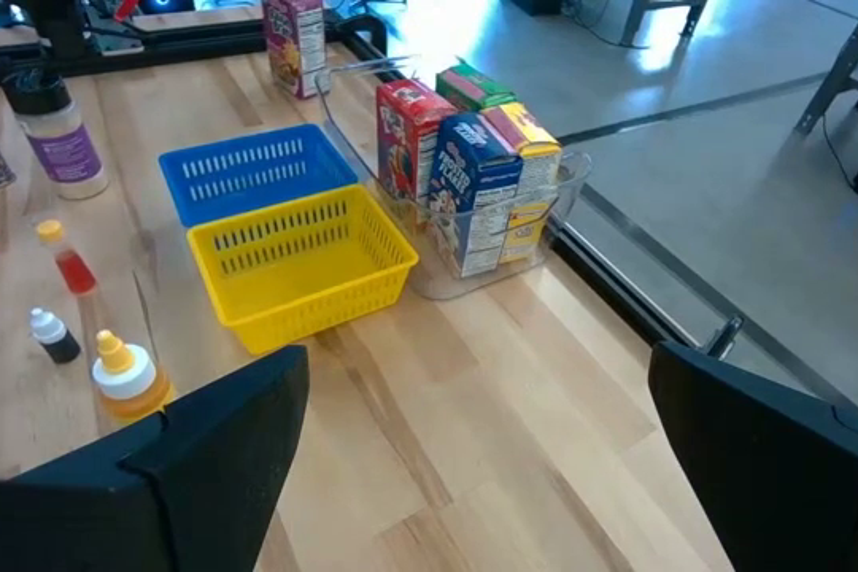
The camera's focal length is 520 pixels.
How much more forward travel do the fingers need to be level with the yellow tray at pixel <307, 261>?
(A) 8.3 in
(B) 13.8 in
(B)
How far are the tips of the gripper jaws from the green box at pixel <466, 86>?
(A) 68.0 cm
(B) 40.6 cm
(B)
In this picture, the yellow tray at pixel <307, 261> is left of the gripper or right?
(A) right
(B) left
(B)
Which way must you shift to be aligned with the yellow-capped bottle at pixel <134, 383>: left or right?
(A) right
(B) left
(B)
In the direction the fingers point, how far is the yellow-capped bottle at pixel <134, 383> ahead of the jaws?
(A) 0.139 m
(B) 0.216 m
(A)
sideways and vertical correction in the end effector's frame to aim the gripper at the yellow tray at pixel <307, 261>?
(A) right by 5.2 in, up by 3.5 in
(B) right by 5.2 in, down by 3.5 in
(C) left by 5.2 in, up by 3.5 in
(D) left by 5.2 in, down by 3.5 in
(D)
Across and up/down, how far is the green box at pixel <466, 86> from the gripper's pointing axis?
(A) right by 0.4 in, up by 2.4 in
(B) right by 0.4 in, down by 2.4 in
(A)
